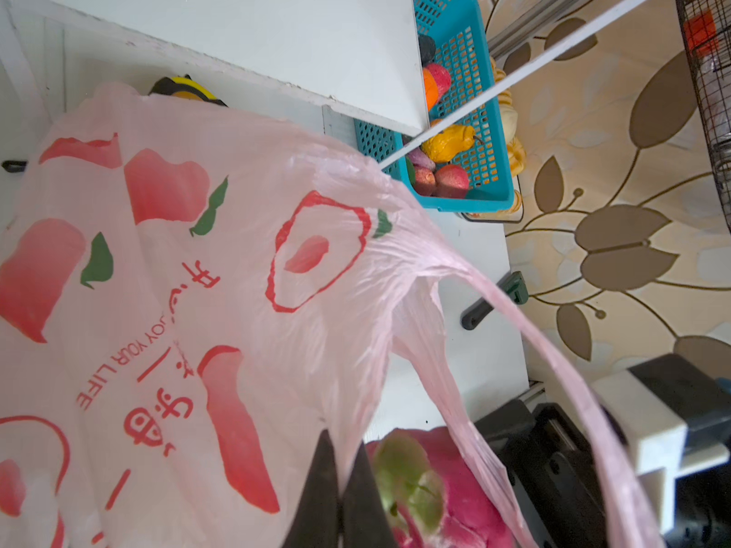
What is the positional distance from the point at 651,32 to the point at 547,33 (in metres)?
0.185

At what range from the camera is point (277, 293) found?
143 millimetres

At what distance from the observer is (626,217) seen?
609mm

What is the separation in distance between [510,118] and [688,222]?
1.083 feet

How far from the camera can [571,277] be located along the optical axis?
0.678 m

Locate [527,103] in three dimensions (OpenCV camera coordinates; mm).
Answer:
(367, -363, 730)

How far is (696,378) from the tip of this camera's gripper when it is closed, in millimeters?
160

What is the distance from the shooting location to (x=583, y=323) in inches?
26.22

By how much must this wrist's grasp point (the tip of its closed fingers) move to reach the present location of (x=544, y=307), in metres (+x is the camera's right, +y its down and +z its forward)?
(0.405, 0.019, 0.626)

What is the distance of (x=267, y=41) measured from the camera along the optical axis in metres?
0.193

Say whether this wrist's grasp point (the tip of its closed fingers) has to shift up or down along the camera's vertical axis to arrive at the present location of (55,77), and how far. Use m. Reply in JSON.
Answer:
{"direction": "up", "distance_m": 0.210}

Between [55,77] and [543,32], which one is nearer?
[55,77]

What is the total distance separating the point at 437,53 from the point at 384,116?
1.401 feet

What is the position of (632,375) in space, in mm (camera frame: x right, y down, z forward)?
(124, 44, 153)

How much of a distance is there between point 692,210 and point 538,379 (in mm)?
395

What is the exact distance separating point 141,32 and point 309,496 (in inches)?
8.20

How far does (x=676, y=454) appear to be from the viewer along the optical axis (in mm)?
140

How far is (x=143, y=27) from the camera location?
148 mm

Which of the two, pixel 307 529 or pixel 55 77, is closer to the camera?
pixel 307 529

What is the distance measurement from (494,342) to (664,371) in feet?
1.593

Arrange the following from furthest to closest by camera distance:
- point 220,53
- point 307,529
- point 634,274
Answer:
point 634,274
point 220,53
point 307,529

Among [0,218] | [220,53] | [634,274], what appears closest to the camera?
[220,53]

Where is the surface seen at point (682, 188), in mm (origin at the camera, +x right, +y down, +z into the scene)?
(523, -132, 552)

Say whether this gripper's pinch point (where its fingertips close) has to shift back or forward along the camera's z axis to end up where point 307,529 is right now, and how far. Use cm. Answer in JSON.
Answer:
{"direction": "back", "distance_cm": 3.5}

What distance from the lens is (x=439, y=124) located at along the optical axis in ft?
0.904

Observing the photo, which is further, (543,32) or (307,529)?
(543,32)

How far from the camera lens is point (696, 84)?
1.472ft
